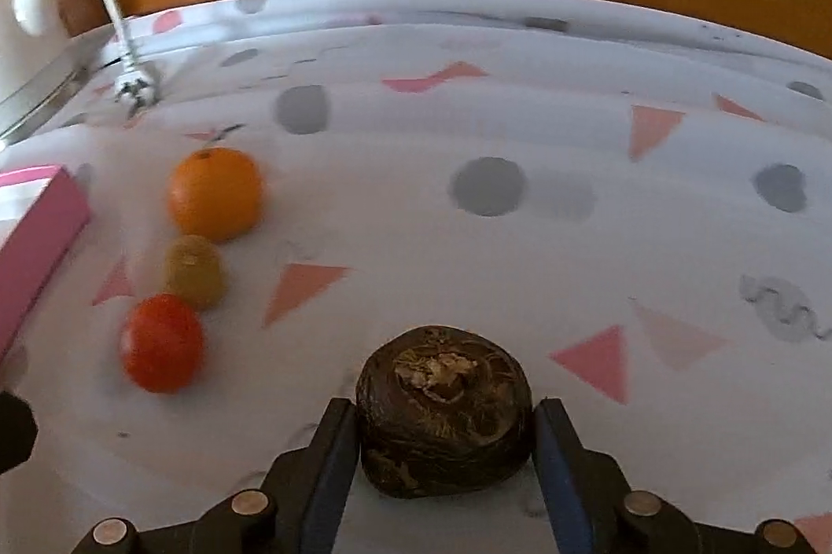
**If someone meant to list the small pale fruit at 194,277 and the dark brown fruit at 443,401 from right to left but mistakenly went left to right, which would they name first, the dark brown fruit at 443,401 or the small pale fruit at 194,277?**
the small pale fruit

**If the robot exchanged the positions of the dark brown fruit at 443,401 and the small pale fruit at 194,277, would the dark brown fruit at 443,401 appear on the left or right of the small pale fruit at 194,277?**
left

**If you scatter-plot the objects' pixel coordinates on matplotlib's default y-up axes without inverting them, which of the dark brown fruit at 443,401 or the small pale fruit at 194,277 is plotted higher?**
the dark brown fruit

